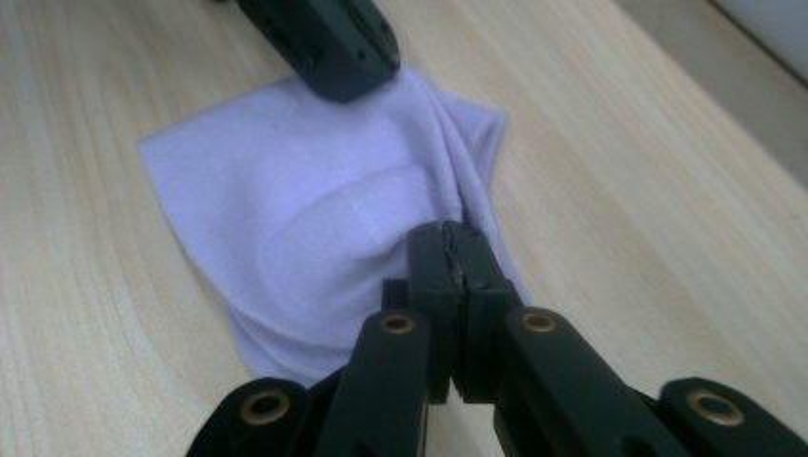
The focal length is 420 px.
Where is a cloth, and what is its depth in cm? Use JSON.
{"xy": [298, 178], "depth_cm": 10.6}
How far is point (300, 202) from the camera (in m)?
0.103
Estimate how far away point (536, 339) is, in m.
0.065
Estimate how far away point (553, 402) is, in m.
0.052
